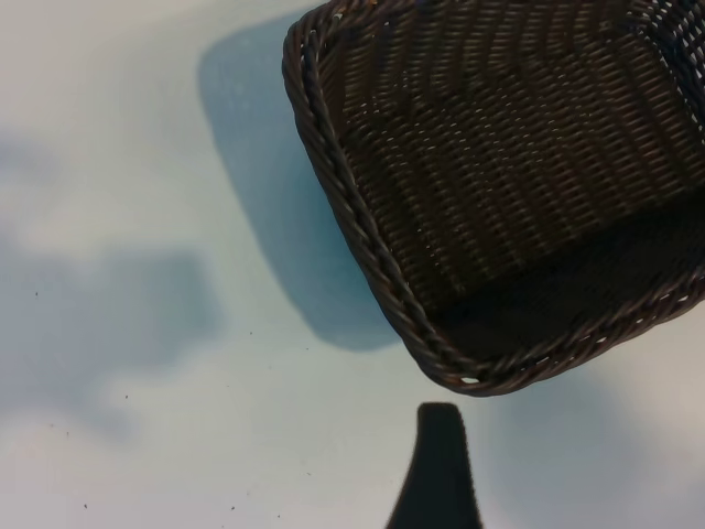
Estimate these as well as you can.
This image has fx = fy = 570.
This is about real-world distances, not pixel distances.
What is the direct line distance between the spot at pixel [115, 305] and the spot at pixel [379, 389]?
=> It comes to 0.157 m.
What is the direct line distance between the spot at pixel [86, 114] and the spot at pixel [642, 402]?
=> It comes to 0.387 m.
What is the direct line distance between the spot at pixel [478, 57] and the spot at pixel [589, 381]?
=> It comes to 0.219 m.
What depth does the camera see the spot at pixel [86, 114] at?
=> Looks like 0.344 m.
